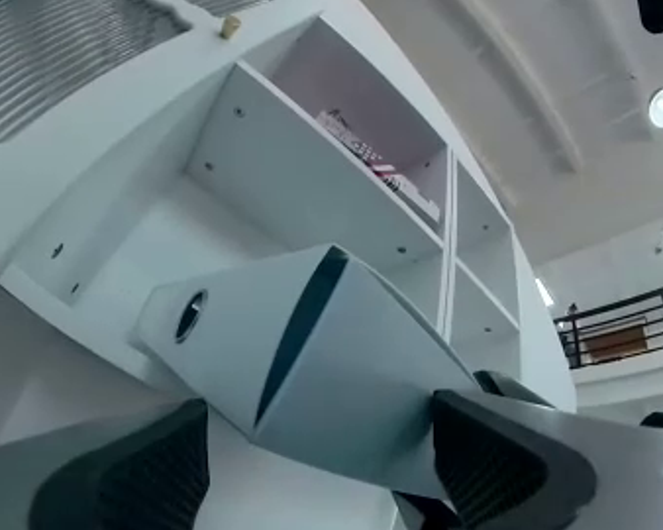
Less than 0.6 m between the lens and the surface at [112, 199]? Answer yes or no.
Yes

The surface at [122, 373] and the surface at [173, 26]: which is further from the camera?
surface at [122, 373]

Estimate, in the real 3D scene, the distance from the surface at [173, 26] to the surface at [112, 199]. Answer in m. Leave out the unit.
0.211

